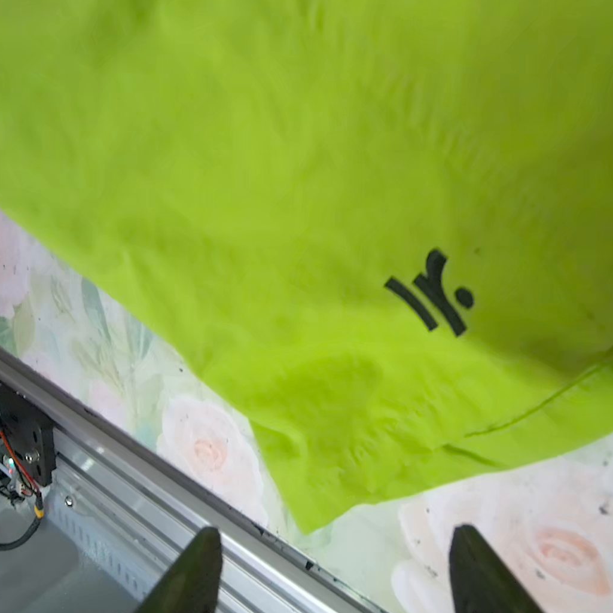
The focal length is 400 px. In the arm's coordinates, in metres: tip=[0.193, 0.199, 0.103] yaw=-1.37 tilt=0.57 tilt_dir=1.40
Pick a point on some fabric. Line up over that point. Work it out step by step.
Fabric: at (201, 174)
Where the gripper would land: (435, 402)
Gap right in the image ≈ -0.073 m
Gap up in the image ≈ 0.081 m
Image right, in the arm's axes = (cos(yaw), sin(yaw)) = (cos(-1.37), sin(-1.37)) = (0.199, -0.980)
Image up, in the arm's axes = (-sin(yaw), cos(yaw)) = (0.980, 0.199)
Move = gap right × image right + gap up × image up = -0.073 × (0.199, -0.980) + 0.081 × (0.980, 0.199) = (0.065, 0.088) m
Goal = tip + move = (0.193, 0.199) + (0.065, 0.088) = (0.258, 0.287) m
Length of the move = √(0.065² + 0.088²) = 0.109 m
Already lined up (within 0.02 m)? 0.109 ≥ 0.02, so no
